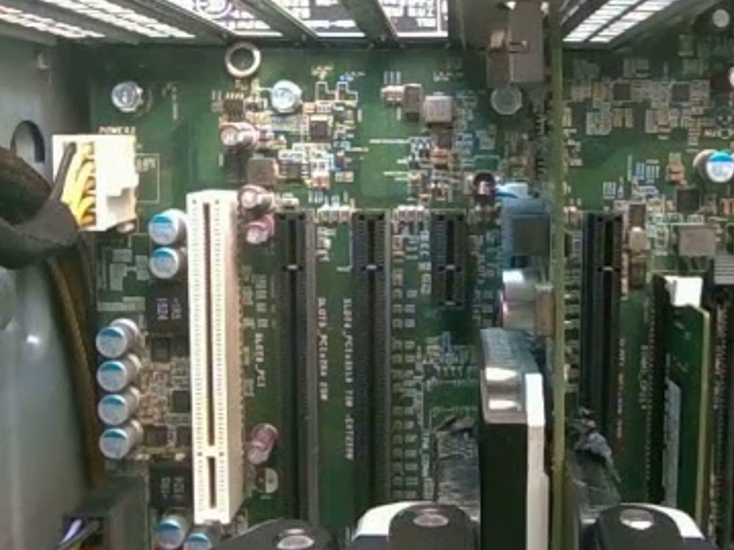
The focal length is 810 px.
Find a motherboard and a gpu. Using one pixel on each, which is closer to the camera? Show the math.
Motherboard: at (401, 301), depth ≈ 21.9 cm
Gpu: at (516, 528), depth ≈ 13.2 cm
Comparison: 13.2 < 21.9
Answer: gpu
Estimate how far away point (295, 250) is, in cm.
21.2
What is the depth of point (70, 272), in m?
0.206
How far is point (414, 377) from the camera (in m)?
0.220
